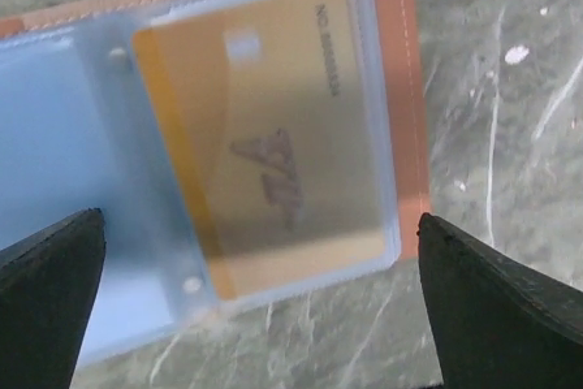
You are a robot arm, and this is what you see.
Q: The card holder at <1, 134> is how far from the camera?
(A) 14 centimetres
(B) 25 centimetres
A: (A)
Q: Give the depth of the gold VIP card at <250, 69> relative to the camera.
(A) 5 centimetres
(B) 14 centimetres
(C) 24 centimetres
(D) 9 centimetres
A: (B)
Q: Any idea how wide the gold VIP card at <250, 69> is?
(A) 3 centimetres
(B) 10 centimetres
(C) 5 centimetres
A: (C)
